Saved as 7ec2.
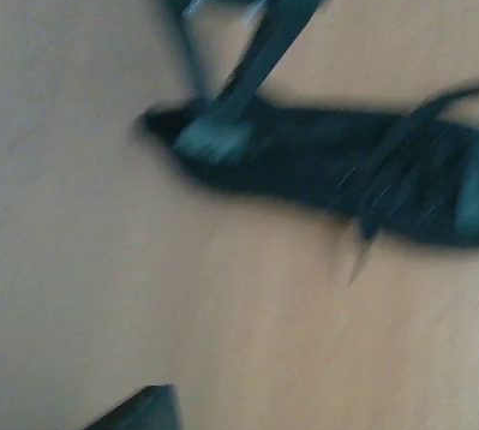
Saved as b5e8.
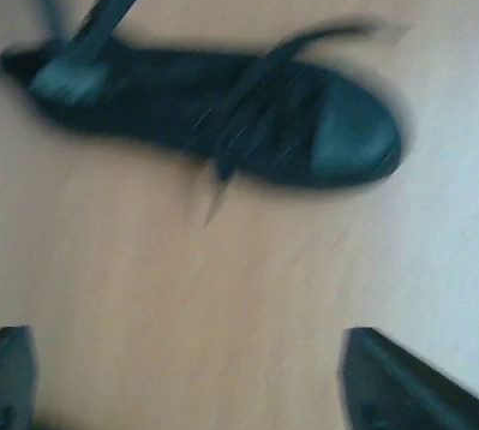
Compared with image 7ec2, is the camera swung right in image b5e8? yes
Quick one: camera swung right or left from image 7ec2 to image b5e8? right
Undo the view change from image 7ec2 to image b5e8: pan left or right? left
